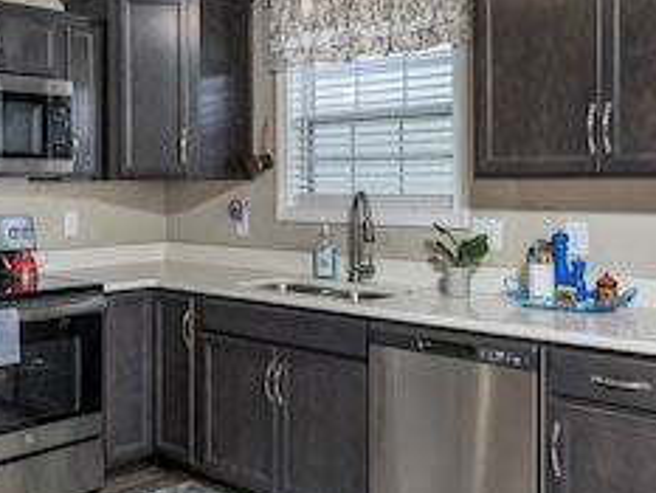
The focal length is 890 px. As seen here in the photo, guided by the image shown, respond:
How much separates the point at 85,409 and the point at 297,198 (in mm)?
1400

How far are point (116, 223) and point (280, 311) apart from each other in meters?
1.45

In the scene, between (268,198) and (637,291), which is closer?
(637,291)

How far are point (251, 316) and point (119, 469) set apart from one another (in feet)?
3.49

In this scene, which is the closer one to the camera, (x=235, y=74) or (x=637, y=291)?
(x=637, y=291)

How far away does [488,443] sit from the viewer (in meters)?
2.93

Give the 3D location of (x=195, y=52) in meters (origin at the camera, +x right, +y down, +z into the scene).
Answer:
(-0.63, -0.92, 4.08)

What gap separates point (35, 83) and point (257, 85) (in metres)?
1.17

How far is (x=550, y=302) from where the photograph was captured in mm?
3327

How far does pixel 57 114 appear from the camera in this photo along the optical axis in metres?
3.73

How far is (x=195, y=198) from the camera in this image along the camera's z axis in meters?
4.69

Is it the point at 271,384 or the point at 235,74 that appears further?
the point at 235,74

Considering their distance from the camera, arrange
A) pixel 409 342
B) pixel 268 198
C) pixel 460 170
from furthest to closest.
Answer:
1. pixel 268 198
2. pixel 460 170
3. pixel 409 342

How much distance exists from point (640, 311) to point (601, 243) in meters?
0.29

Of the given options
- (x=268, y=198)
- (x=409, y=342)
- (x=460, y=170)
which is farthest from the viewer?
(x=268, y=198)

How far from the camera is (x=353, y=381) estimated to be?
3.28 meters

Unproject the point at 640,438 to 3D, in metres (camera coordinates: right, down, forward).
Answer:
(0.83, 0.52, 2.62)

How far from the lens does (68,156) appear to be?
380 cm

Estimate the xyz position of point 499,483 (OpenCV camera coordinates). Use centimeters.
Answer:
(51, 73, 292)

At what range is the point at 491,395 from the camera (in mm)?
2910

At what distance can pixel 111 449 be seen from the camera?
3.84 metres

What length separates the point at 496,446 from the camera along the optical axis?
9.56 ft

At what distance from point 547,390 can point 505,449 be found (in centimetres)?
25
